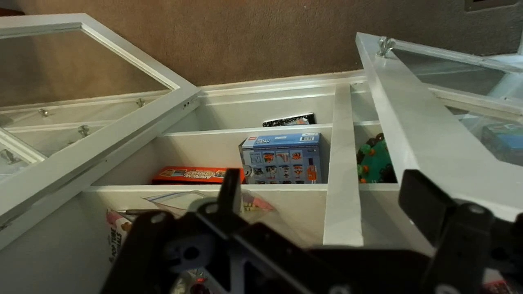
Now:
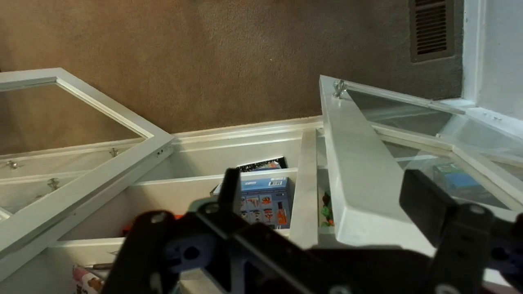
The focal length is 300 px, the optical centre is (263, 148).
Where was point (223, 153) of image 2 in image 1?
[251, 107]
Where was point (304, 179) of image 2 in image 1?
[340, 134]
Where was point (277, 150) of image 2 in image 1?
[308, 105]
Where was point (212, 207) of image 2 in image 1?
on the gripper
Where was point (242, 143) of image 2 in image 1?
[270, 98]
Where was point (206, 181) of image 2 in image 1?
[233, 134]
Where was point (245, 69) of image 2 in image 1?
[276, 17]
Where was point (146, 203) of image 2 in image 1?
[174, 153]
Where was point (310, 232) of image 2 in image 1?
[349, 189]
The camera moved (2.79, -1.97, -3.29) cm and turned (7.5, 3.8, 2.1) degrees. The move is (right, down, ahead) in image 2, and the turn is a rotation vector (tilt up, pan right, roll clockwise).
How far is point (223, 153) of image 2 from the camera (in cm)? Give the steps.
Match in image 1: (251, 107)
Lens distortion: small
Without the rotation = (251, 107) rotated by (-7.5, -3.8, -2.1) degrees = (230, 147)
Disparity in x = 230 − 223 = 7 px, too small to triangulate
Estimated depth ≈ 113.4 cm
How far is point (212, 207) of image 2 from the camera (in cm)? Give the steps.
Match in image 1: it moves with the camera, so can't triangulate
Estimated depth ≈ 11.5 cm
